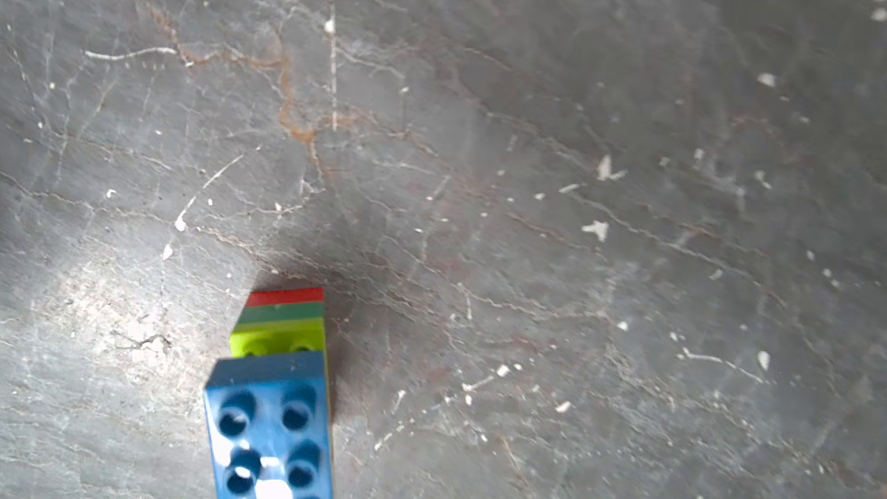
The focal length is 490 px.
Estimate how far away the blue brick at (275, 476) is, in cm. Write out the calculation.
Physical span ≈ 3.0 cm
Edge pixels: (216, 482), (331, 472)
Span in the image = √((331 − 216)² + (482 − 472)²) = 115 px
Distance from the camera = focal length × physical span / span in the image = 490 × 3.0 / 115 = 12.8 cm
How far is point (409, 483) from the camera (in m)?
0.239
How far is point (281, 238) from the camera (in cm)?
20.6
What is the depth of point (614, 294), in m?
0.225
